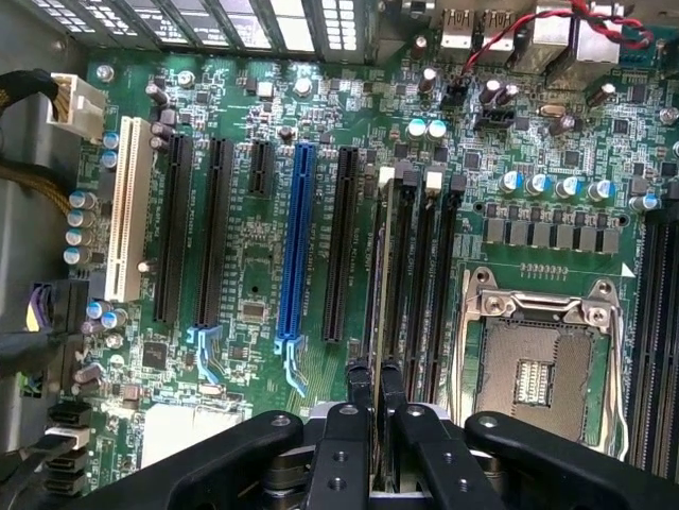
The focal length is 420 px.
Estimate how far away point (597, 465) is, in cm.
8.3
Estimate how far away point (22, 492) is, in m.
0.199
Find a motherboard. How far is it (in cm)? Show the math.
Pixel: (249, 267)
Endpoints: (72, 270), (642, 264)
Size in the image = √((642 − 72)² + (270 − 264)²) = 570 px
True size ≈ 27.6 cm
Distance = focal length × true size / size in the image = 420 × 27.6 / 570 = 20.3 cm
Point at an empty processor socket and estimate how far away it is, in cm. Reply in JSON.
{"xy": [541, 367], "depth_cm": 19.3}
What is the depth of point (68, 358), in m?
0.198
